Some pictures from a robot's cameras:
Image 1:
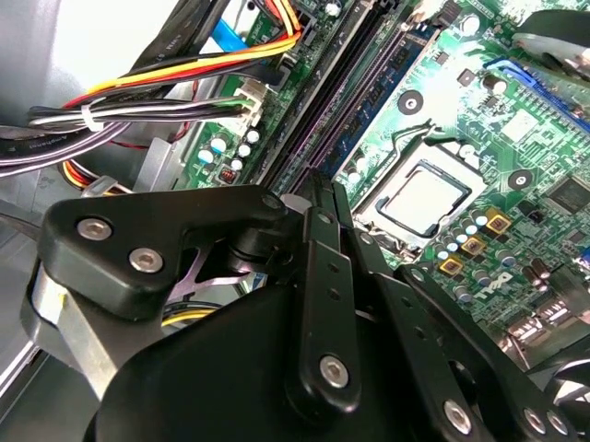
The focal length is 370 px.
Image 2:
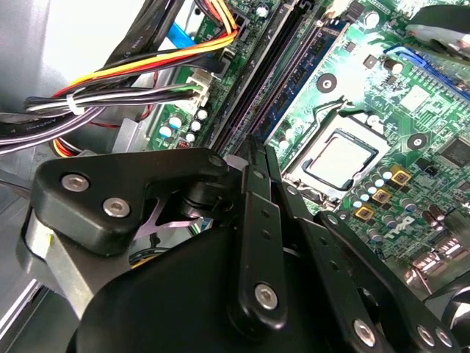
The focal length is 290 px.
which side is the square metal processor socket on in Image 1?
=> right
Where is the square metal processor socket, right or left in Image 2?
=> right
